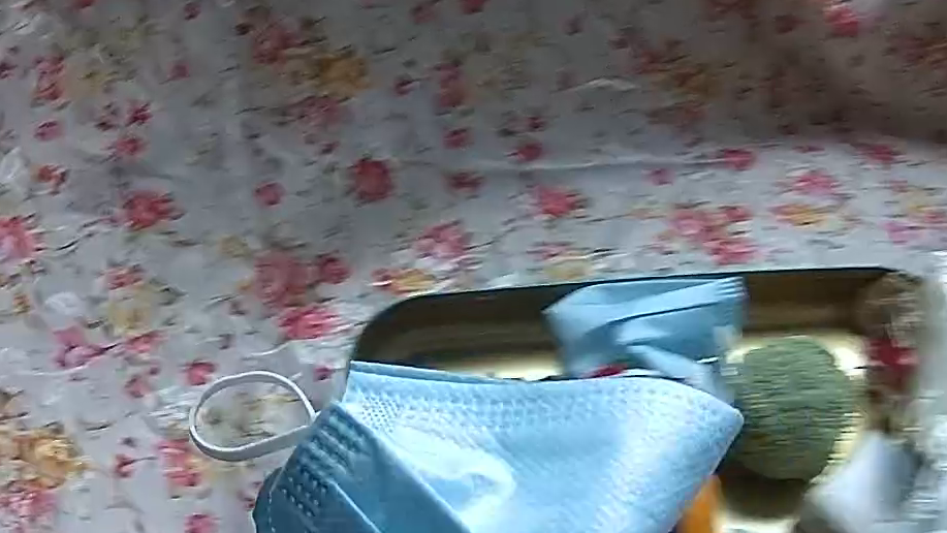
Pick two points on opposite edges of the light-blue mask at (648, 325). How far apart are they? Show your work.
Real span ≈ 8.1 cm
Opposite edges: (546, 311), (735, 338)
Apparent span = √((735 − 546)² + (338 − 311)²) = 191 px
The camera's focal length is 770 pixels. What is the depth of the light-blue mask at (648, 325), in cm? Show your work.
Distance from the camera = focal length × real span ÷ apparent span = 770 × 8.1 ÷ 191 = 32.7 cm
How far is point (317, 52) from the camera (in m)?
0.383
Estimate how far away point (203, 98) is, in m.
0.371
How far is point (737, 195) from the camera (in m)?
0.441
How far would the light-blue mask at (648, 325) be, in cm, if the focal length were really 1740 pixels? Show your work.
Distance from the camera = focal length × real span ÷ apparent span = 1740 × 8.1 ÷ 191 = 73.8 cm
